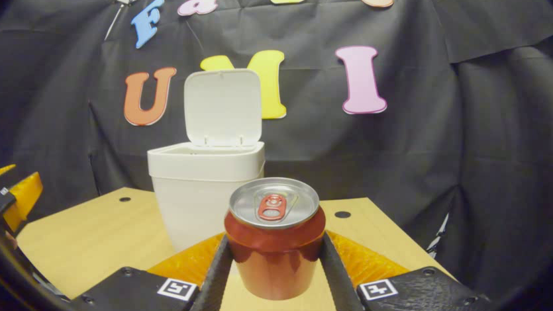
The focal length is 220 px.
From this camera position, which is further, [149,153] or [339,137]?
[339,137]

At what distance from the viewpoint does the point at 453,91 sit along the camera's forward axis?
0.599 m

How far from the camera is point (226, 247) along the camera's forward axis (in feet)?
0.376

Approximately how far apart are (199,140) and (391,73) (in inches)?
28.69

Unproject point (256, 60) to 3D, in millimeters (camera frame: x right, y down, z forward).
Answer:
(-82, -431, 767)

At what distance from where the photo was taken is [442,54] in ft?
1.904

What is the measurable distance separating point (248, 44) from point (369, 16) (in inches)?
21.60

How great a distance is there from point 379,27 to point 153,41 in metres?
1.087

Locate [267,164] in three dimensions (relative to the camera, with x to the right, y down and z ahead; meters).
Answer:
(-0.033, 0.039, 0.810)

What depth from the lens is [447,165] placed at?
26.09 inches

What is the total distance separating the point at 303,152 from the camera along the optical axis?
0.784 m

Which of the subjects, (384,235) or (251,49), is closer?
(384,235)

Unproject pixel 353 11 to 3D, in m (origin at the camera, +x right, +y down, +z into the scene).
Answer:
(0.331, -0.698, 0.660)

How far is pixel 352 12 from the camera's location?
663 millimetres

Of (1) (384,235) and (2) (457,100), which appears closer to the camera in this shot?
(1) (384,235)

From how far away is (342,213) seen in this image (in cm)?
67.9

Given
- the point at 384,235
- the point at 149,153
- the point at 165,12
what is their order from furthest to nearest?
the point at 165,12, the point at 384,235, the point at 149,153

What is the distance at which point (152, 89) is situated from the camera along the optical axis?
0.827 metres

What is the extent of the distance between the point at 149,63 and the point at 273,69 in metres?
0.642

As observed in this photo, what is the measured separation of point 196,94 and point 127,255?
509 mm

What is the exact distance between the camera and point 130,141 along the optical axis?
851 millimetres

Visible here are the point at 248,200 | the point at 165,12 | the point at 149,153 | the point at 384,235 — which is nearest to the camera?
the point at 248,200

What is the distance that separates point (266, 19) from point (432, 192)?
1.114 meters
